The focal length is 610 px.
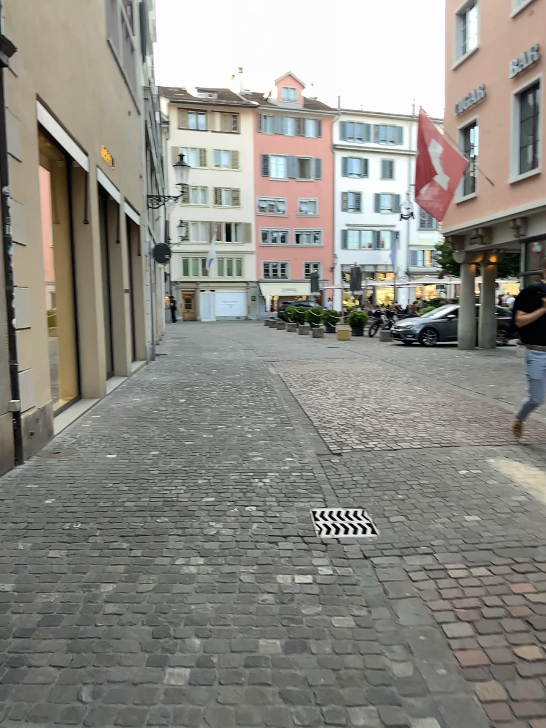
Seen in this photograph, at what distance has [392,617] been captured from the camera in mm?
2641

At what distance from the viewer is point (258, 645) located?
2391 millimetres

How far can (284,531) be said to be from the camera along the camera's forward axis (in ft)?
11.9

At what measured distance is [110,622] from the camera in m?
2.53

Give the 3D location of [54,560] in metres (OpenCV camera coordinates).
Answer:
(-1.13, 1.06, 3.14)

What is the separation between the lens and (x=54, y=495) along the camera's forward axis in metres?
4.21

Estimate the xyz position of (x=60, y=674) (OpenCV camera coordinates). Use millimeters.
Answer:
(-765, 1147, 2186)

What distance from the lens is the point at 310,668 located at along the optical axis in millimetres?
2256

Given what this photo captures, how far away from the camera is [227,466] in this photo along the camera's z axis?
4.96m

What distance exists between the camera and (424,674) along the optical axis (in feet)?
7.31

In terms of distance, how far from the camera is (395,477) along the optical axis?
184 inches

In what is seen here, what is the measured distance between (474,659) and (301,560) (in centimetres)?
112

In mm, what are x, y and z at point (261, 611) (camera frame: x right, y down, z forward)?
(-45, 1123, 2664)

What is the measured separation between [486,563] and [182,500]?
6.49 ft

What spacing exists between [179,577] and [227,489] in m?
1.44
